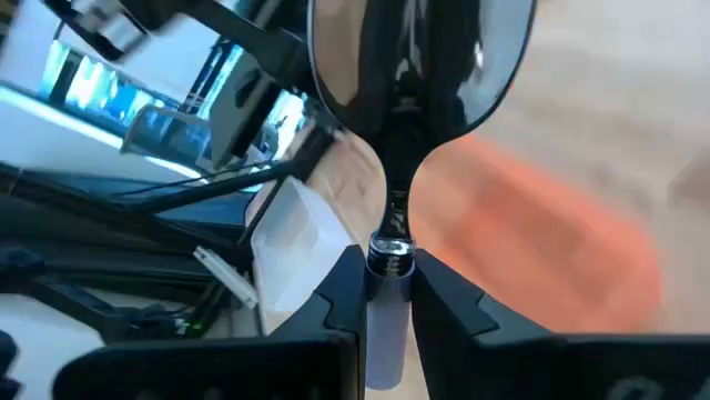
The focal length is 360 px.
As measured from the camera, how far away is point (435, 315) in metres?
0.08

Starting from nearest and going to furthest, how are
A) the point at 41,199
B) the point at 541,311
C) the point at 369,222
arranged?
the point at 541,311, the point at 369,222, the point at 41,199

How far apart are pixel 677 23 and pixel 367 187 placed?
1.152 ft

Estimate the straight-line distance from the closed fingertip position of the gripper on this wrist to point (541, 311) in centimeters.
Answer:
20.9

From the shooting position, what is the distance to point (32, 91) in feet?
9.13

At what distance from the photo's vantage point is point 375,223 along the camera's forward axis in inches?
18.21

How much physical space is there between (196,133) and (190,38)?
3.278 ft

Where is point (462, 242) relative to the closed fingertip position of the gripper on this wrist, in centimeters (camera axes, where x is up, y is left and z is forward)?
(-2.3, -8.6, 23.6)

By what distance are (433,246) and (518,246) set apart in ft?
0.30

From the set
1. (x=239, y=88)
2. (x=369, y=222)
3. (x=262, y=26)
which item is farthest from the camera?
(x=239, y=88)

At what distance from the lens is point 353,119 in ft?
0.29

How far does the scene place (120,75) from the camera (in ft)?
9.07

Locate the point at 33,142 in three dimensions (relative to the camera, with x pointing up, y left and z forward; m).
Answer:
(0.435, 2.525, 2.730)

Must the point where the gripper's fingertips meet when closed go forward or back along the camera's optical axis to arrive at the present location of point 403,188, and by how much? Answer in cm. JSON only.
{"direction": "back", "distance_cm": 1.9}

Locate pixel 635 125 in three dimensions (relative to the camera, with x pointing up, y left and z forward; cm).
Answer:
(5.6, -20.6, 26.8)

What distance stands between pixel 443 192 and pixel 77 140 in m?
3.43

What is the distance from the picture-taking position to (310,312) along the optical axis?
0.215 ft

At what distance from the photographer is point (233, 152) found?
1019 mm

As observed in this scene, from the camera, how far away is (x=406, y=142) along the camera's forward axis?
8.8cm

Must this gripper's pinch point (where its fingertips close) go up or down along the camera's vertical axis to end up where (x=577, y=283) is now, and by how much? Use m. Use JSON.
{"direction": "down", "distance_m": 0.042}

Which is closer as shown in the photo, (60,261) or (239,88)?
(239,88)

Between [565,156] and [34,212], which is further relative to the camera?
[34,212]

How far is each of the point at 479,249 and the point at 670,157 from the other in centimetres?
15.2

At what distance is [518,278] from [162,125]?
2.12 metres

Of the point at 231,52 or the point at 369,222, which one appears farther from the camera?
the point at 231,52

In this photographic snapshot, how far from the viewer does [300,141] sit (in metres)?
0.74

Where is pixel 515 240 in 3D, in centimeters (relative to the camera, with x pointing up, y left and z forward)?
(-3.5, -13.0, 30.3)
